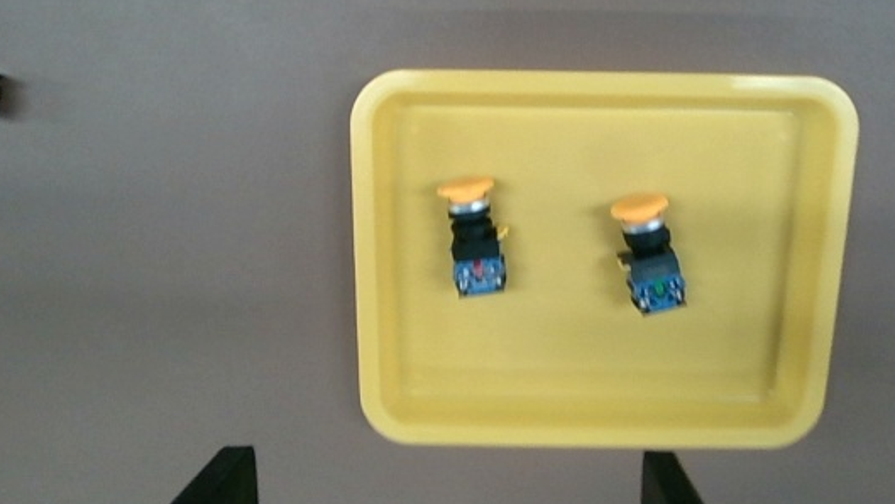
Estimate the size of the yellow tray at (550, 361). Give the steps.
Actual size ≈ 33.2 cm
Edge pixels: (355, 255), (839, 263)
Apparent size = √((839 − 355)² + (263 − 255)²) = 484 px
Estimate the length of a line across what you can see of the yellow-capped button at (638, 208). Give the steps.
Actual size ≈ 3.6 cm
Edge pixels: (611, 208), (665, 208)
Apparent size = 665 − 611 = 54 px
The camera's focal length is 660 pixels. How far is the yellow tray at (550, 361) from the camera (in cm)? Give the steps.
Distance = focal length × actual size ÷ apparent size = 660 × 33.2 ÷ 484 = 45.3 cm
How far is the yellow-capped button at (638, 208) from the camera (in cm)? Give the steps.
Distance = focal length × actual size ÷ apparent size = 660 × 3.6 ÷ 54 = 44.0 cm
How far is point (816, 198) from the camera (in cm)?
44.8
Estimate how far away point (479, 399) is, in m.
0.497
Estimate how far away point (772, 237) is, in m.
0.469
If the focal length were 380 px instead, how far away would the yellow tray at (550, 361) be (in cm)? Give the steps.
Distance = focal length × actual size ÷ apparent size = 380 × 33.2 ÷ 484 = 26.1 cm
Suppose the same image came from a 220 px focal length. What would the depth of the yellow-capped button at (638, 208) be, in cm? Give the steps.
Distance = focal length × actual size ÷ apparent size = 220 × 3.6 ÷ 54 = 14.7 cm
